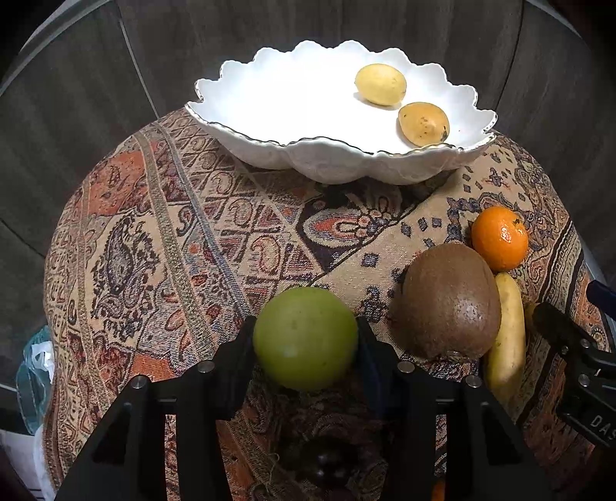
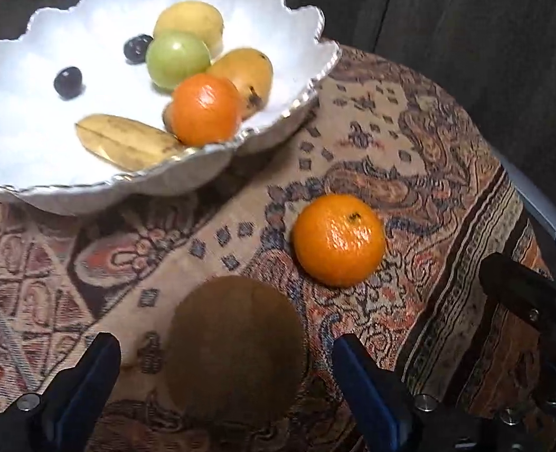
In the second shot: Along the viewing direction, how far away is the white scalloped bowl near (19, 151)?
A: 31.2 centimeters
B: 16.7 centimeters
B
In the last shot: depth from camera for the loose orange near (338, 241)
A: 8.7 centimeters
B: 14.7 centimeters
B
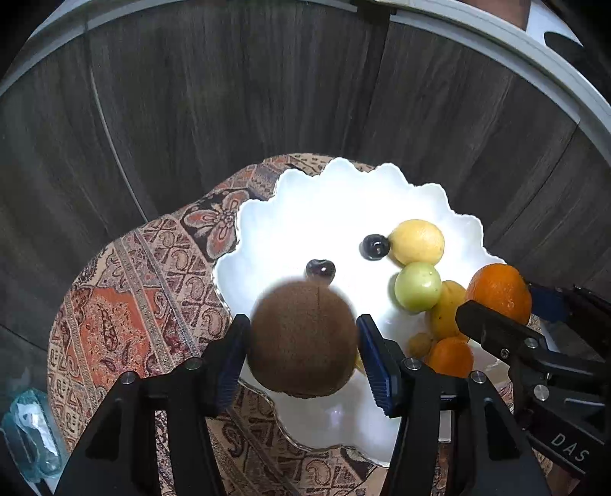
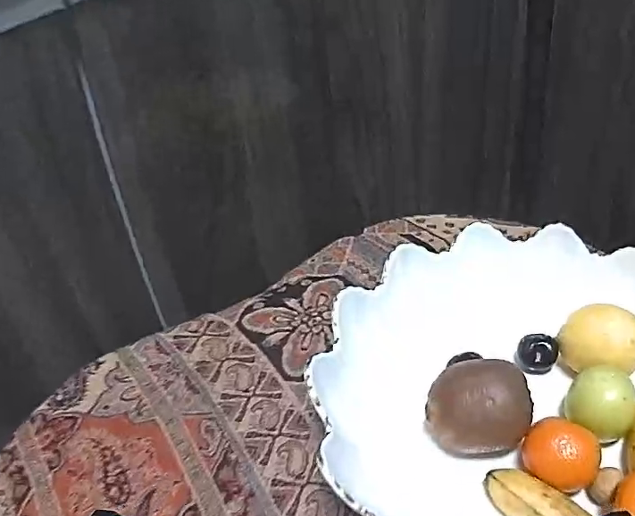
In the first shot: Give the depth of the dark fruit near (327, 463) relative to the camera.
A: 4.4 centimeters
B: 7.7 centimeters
B
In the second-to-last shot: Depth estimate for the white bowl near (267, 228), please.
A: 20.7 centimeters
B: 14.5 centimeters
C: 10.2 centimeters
A
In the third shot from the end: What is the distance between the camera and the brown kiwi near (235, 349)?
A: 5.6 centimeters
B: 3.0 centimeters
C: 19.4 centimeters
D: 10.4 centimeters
D
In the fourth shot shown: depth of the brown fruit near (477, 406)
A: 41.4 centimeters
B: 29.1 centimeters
B
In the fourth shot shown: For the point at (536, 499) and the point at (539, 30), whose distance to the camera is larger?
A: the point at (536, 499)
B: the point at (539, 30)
B
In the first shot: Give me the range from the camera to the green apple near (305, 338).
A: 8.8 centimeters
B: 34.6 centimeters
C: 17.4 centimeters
A
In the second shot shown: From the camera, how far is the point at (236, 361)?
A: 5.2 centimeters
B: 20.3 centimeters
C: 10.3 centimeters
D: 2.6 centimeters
C
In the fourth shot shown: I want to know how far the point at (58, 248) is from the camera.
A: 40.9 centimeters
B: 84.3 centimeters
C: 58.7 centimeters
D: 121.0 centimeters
A
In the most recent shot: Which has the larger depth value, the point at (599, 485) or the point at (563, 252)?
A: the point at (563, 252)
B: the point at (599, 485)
A
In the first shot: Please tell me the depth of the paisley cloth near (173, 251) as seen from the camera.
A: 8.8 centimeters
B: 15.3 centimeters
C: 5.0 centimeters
B
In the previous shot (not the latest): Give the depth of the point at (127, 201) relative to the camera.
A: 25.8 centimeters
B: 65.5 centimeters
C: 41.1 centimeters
A
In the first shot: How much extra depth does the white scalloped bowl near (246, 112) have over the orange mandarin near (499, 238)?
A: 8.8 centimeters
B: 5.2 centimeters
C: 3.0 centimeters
A
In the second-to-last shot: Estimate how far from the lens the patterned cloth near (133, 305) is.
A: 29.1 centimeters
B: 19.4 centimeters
B
